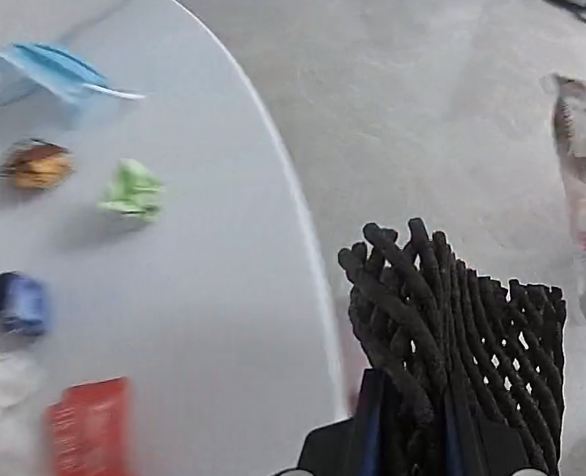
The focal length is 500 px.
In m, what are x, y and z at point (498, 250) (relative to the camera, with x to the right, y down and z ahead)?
(0.510, 0.029, 1.176)

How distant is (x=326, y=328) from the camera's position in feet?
0.917

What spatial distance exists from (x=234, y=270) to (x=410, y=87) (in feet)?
4.486

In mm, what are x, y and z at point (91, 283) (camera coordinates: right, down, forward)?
(-129, 26, 299)

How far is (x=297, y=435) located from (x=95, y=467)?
0.352 feet

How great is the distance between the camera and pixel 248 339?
277 millimetres

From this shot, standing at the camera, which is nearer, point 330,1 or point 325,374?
point 325,374

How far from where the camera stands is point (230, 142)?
357 mm

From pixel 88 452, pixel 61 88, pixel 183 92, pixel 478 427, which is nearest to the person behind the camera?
pixel 478 427

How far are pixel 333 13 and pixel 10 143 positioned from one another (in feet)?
5.295

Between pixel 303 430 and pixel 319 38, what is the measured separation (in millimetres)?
1615

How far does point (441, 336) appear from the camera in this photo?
4.69 inches

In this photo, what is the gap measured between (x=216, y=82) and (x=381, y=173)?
96.9 cm

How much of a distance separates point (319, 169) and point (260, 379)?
3.581ft

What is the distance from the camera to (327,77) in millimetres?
1532

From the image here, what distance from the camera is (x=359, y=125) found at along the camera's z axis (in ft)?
4.637

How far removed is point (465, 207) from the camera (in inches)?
49.28

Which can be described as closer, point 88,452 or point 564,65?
point 88,452

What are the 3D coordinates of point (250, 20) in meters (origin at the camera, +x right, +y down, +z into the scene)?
(-0.187, -0.791, 1.723)

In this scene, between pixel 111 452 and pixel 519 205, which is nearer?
pixel 111 452

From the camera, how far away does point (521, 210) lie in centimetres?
124.5

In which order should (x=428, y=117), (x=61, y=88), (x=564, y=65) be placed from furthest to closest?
(x=564, y=65), (x=428, y=117), (x=61, y=88)

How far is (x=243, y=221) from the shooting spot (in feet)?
1.046
